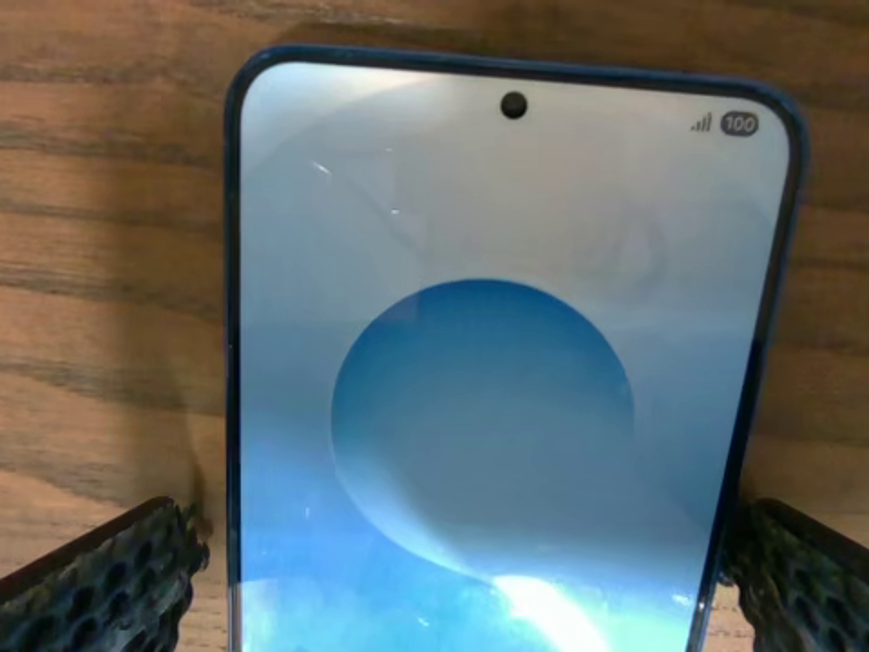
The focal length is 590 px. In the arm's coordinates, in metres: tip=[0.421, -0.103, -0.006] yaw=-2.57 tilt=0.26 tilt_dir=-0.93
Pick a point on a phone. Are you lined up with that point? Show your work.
Phone: at (511, 220)
Spot straight below the gripper: (451, 534)
Gap right in the picture ≈ 0.008 m
Gap up in the picture ≈ 0.051 m
Picture right, in the arm's axes = (cos(yaw), sin(yaw)) = (cos(-2.57), sin(-2.57)) = (-0.841, -0.541)
Picture up, in the arm's axes = (-sin(yaw), cos(yaw)) = (0.541, -0.841)
Move = gap right * picture right + gap up * picture up = 0.008 * (-0.841, -0.541) + 0.051 * (0.541, -0.841) = (0.021, -0.047) m
New position = tip + move = (0.421, -0.103) + (0.021, -0.047) = (0.442, -0.150) m
Length of the move = sqrt(0.021^2 + (-0.047)^2) = 0.051 m
Lined up (within 0.02 m)? 0.051 >= 0.02, so no
